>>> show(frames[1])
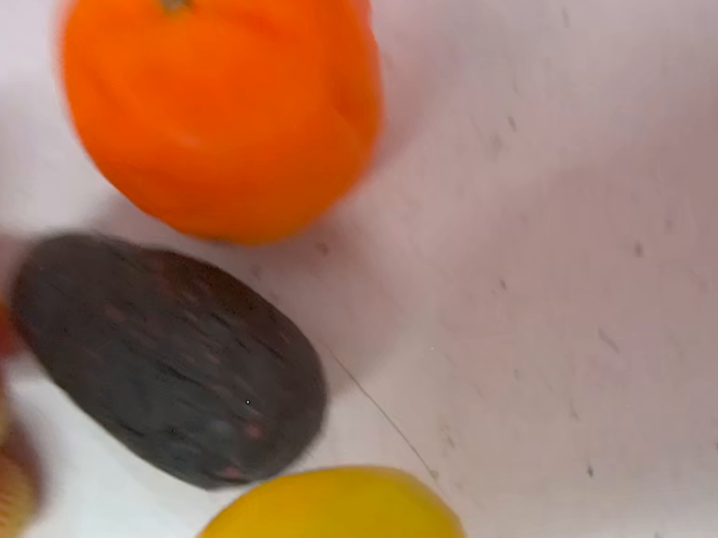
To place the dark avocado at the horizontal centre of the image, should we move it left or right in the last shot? Right
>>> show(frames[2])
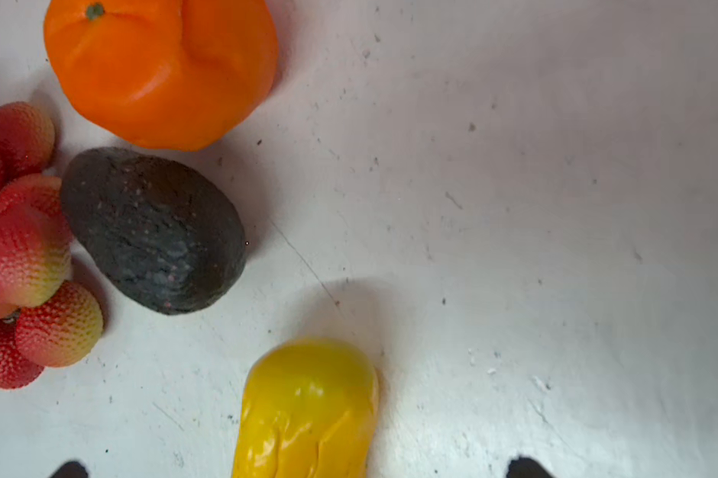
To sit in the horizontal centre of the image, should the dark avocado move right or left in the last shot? Right
